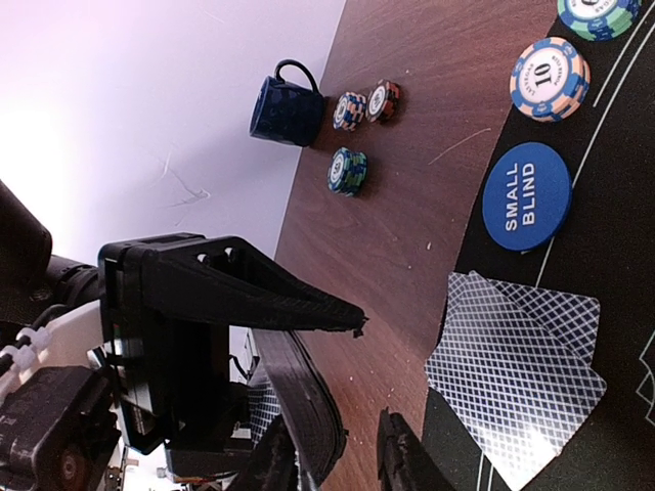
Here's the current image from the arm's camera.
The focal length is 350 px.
pixel x=215, y=140 depth (from camera) ... 540mm
which farther the blue disc at x=527, y=194 vs pixel x=82, y=242 ... Pixel x=82, y=242
d(pixel x=215, y=140, the blue disc at x=527, y=194) ... 517mm
pixel x=617, y=150 z-depth ... 95mm
measured depth of pixel x=229, y=144 ... 549mm
pixel x=519, y=395 / pixel x=617, y=150 distance ... 103mm
